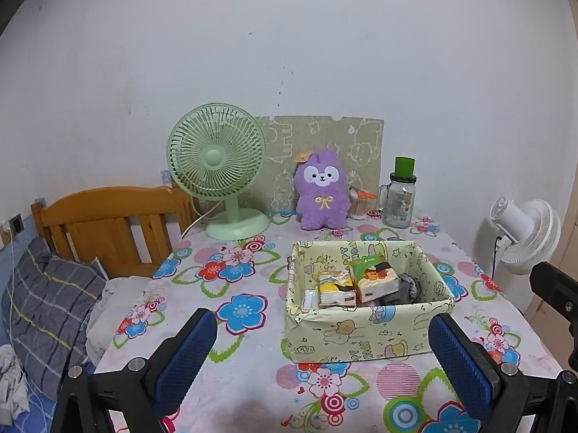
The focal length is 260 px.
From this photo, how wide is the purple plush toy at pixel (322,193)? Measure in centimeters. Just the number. 13.4
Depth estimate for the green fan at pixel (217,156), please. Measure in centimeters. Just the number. 45.6
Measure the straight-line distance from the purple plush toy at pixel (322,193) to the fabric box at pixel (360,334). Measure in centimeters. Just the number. 42.6
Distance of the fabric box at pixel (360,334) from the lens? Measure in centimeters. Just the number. 26.4
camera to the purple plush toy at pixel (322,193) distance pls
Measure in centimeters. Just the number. 62.8
